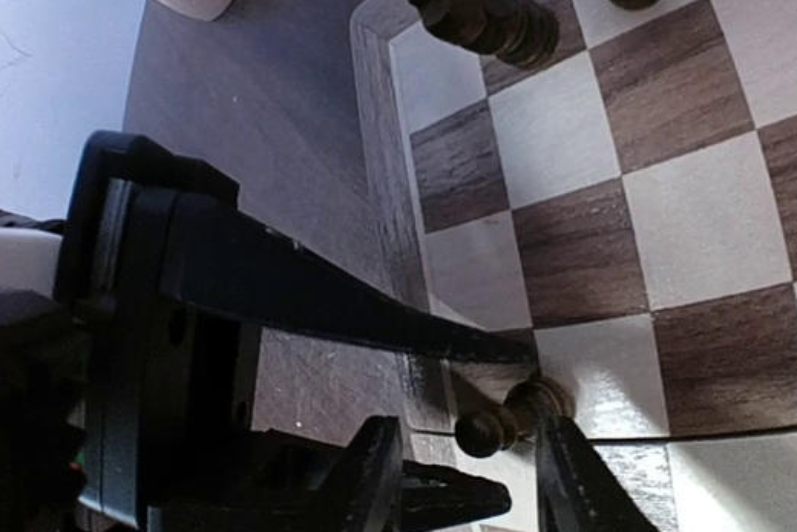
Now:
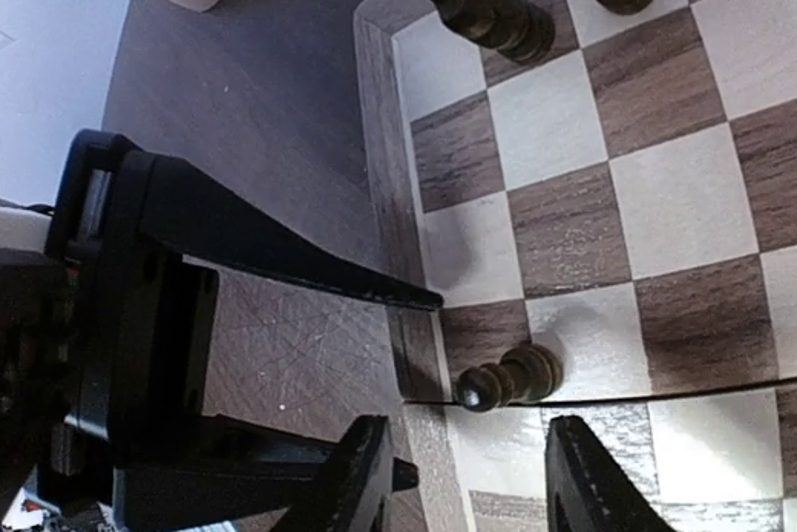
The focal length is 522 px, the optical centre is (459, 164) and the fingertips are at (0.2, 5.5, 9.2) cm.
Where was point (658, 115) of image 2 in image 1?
[676, 124]
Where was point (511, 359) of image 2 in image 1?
[518, 396]
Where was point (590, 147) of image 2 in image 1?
[601, 161]
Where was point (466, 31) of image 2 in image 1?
[454, 36]
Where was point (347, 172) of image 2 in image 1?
[353, 184]
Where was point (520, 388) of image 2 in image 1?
[526, 428]
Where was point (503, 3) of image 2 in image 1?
[496, 3]
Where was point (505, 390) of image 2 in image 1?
[508, 432]
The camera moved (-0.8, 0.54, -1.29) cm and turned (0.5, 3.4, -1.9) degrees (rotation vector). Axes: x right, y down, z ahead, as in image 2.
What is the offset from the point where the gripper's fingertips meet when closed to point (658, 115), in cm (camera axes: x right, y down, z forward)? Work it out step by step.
In image 1: (676, 124)
Lens distortion: small
Without the rotation = (676, 124) rotated by (-0.5, -3.4, 1.9) degrees = (641, 136)
Disparity in y = 136 - 115 = 21 px
Pixels from centre = 136 - 164 = -28 px
Depth = (focal length * move down - pixels from centre * move ahead) / disparity = (522 * 0.54 - (-28) * (-1.29)) / 21 = (281.88 - 36.12) / 21 = 245.76 / 21 = 11.7 cm
Right of the camera: about 4.7 cm
Down from the camera: about -1.1 cm
Offset = (right, down, depth) - fingertips = (4.7, -1.1, 11.7) - (0.2, 5.5, 9.2) = (4.5, -6.6, 2.5) cm
Between the fingers? no
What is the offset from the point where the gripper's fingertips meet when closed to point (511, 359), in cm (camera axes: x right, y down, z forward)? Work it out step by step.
In image 1: (518, 396)
Lens distortion: too large to triangulate
Depth: about 12.2 cm
Right of the camera: about 1.3 cm
Down from the camera: about 4.8 cm
Offset = (right, down, depth) - fingertips = (1.3, 4.8, 12.2) - (0.2, 5.5, 9.2) = (1.1, -0.7, 3.0) cm
Between the fingers? no
